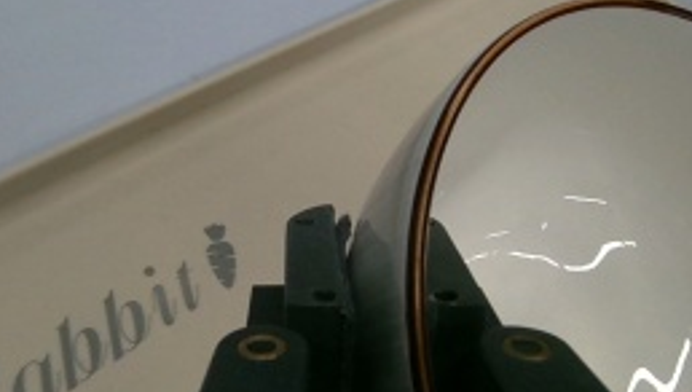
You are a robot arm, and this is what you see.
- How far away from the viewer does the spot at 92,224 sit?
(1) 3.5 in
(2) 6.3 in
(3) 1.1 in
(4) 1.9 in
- (2) 6.3 in
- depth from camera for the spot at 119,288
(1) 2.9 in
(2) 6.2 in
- (2) 6.2 in
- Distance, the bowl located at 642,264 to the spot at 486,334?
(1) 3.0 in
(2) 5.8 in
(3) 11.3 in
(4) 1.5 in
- (1) 3.0 in
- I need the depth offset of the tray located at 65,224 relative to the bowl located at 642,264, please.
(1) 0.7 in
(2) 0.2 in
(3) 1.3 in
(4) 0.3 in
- (3) 1.3 in
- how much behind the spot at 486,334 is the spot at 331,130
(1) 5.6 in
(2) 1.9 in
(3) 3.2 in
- (1) 5.6 in
